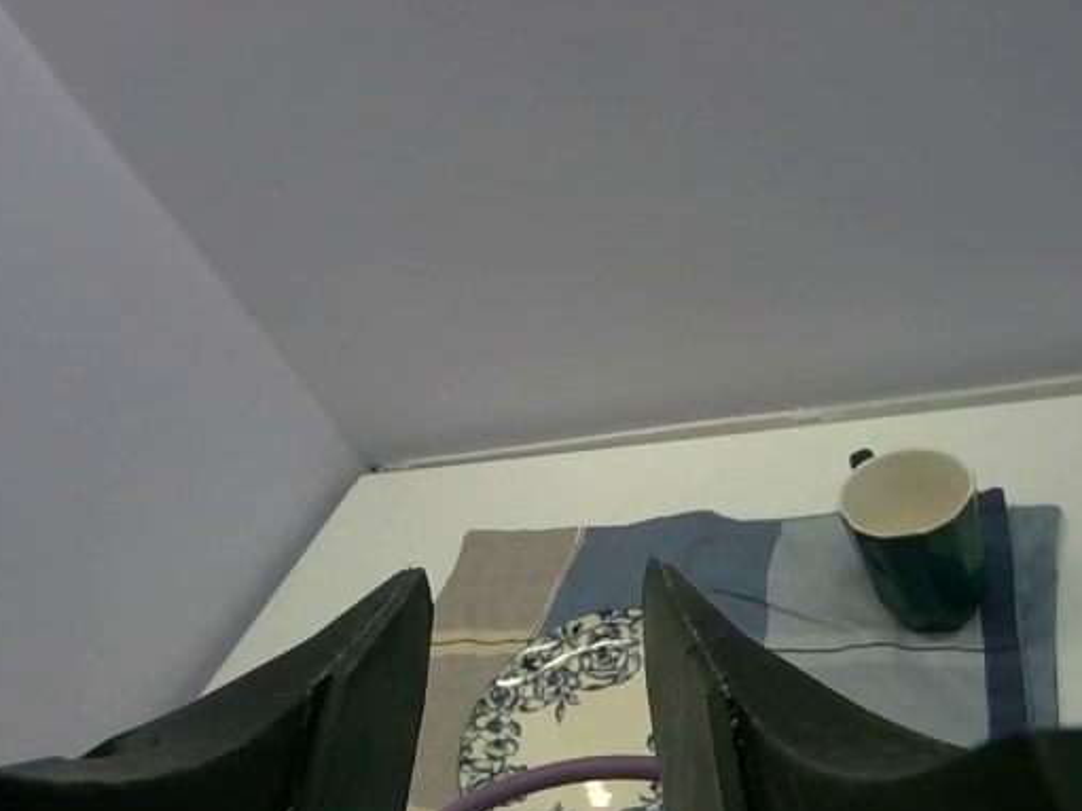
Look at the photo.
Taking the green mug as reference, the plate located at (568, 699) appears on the left side in the photo.
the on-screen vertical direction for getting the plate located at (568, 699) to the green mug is up
